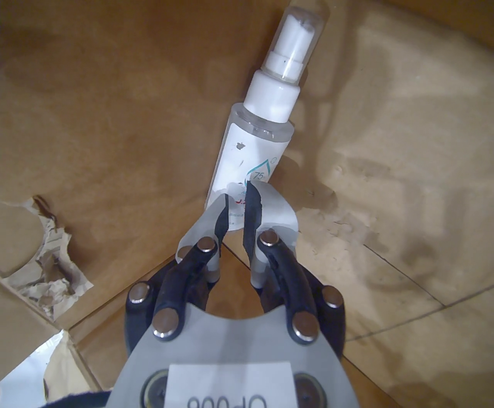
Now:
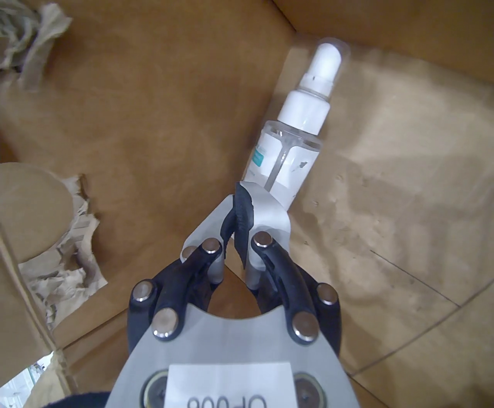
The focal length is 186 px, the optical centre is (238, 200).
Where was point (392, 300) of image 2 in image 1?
[379, 291]
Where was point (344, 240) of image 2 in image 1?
[337, 232]
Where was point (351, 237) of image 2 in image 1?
[345, 230]
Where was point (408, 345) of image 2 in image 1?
[388, 330]
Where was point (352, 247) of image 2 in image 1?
[345, 240]
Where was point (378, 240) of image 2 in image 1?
[373, 236]
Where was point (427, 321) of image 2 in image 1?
[410, 313]
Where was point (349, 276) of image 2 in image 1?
[339, 264]
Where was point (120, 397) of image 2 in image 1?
on the gripper
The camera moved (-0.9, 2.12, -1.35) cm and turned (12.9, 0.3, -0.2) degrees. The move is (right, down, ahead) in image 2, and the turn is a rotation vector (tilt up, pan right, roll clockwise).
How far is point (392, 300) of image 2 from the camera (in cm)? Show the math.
In image 1: (379, 291)
Lens distortion: too large to triangulate
Depth ≈ 12.1 cm
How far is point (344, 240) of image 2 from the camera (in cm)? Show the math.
In image 1: (337, 232)
Lens distortion: small
With the camera's turn undone = (337, 232) rotated by (-12.9, -0.3, 0.2) degrees = (342, 278)
Disparity in y = 278 - 240 = 38 px
Pixels from centre = 278 - 200 = 78 px
Depth = (focal length · move down - pixels from centre · move ahead) / disparity = (186 · 2.12 - 78 · (-1.35)) / 38 = (394.32 - (-105.3)) / 38 = 499.62 / 38 = 13.1 cm
